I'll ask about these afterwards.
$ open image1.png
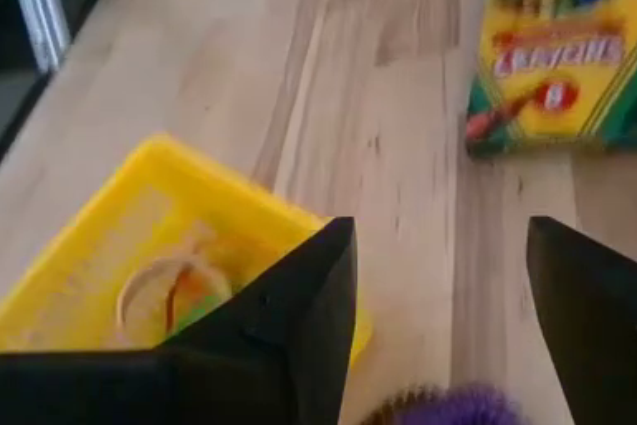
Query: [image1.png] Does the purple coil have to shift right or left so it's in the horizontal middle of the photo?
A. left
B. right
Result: A
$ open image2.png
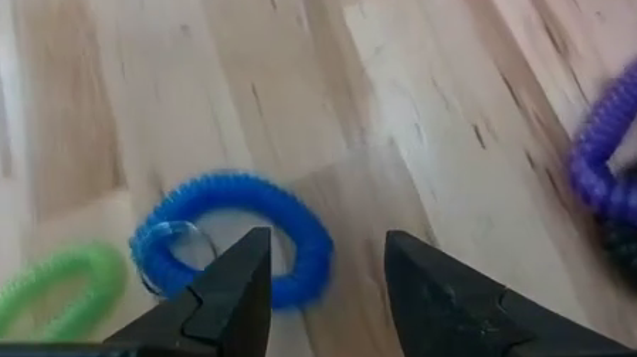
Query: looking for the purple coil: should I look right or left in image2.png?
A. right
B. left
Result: A
